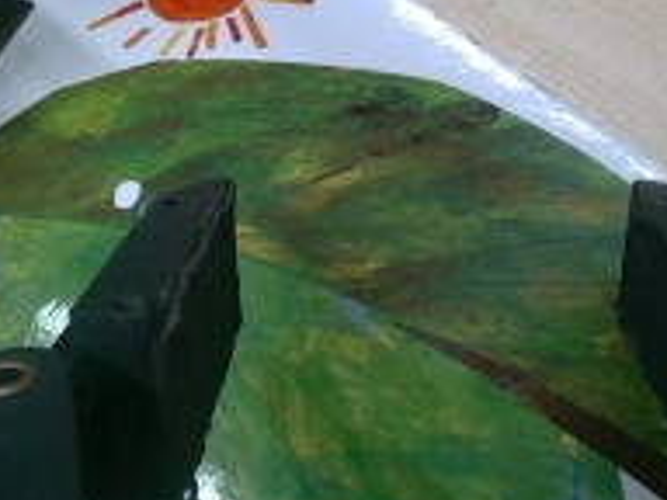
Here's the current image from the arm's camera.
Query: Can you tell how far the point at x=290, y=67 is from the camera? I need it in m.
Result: Somewhere near 0.145m.
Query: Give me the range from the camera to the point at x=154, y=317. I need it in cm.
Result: Looks like 6.8cm.
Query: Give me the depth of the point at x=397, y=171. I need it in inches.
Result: Approximately 5.1in.
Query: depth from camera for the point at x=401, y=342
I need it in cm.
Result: That's 11.6cm.
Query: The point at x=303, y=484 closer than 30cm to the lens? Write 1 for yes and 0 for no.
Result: 1
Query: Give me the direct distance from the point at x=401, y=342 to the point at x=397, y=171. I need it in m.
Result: 0.030m or so.
